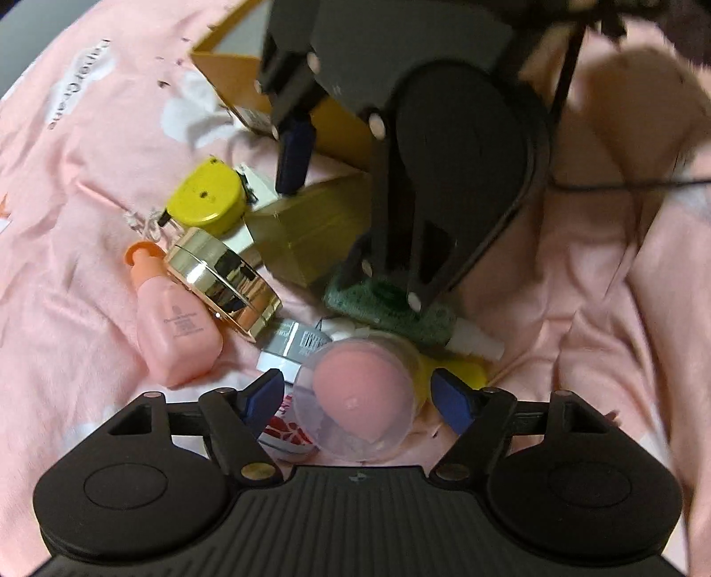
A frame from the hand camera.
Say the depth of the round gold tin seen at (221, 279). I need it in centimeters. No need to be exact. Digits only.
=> 17
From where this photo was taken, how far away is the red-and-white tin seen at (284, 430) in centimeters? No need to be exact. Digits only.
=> 16
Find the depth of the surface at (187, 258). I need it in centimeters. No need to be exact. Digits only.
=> 17
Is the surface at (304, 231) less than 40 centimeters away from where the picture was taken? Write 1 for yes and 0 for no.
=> 1
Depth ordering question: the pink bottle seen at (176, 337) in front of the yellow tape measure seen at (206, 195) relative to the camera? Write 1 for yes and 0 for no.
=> 1
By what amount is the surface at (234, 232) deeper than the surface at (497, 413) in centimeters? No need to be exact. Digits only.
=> 14
